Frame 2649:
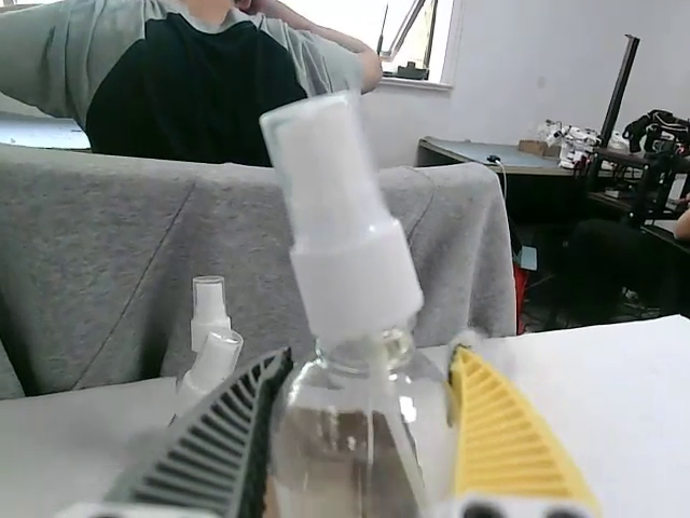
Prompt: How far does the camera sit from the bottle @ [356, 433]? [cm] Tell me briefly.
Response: Roughly 9.6 centimetres.

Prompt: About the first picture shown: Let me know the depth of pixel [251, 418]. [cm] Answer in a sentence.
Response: It's roughly 9.7 centimetres from the lens.

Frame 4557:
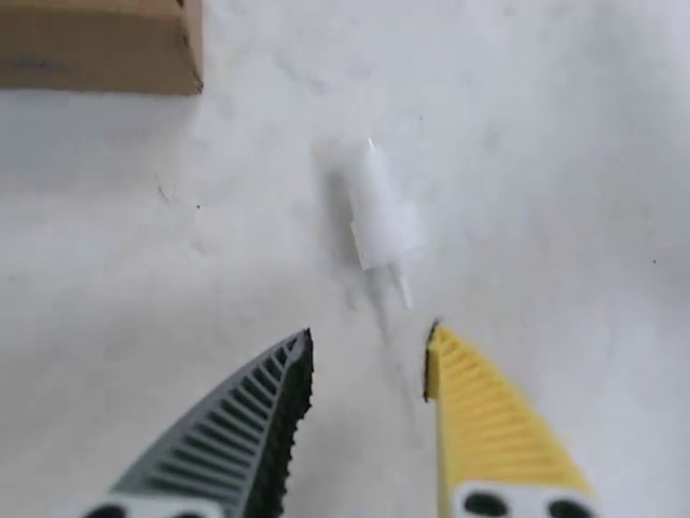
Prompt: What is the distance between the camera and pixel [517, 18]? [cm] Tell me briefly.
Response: 21.2 centimetres or so.

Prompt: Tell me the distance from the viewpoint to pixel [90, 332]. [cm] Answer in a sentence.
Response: I'd estimate 18.2 centimetres.

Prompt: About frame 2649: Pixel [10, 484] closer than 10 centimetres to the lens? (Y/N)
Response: N

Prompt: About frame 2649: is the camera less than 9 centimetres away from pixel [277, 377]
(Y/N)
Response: N

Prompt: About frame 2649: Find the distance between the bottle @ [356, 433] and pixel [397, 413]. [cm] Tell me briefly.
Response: Straight line: 0.9 centimetres.

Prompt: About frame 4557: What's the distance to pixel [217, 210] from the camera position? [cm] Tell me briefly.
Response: Close to 19.2 centimetres.

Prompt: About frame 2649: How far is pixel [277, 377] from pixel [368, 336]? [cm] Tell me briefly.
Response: Roughly 2.9 centimetres in a straight line.

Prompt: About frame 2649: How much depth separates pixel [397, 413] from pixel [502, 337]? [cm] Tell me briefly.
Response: Looks like 46.0 centimetres.

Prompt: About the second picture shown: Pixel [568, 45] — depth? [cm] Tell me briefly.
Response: 21.4 centimetres or so.

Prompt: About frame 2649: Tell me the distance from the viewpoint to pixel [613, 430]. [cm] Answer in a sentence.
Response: The depth is 43.4 centimetres.

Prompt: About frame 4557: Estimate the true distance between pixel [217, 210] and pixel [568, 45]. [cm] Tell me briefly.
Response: Looks like 16.7 centimetres.

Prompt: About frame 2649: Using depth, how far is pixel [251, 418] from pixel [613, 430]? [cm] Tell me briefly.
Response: Somewhere around 43.9 centimetres.

